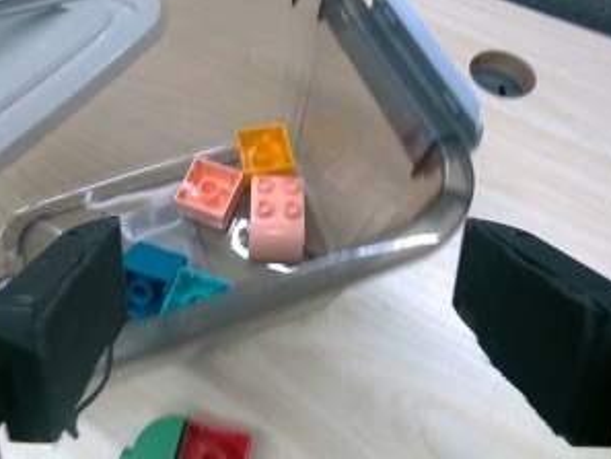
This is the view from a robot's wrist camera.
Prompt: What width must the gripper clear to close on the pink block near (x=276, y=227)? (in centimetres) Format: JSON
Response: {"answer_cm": 3.1}

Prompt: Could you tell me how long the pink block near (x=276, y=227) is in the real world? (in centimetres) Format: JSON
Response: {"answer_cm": 5.1}

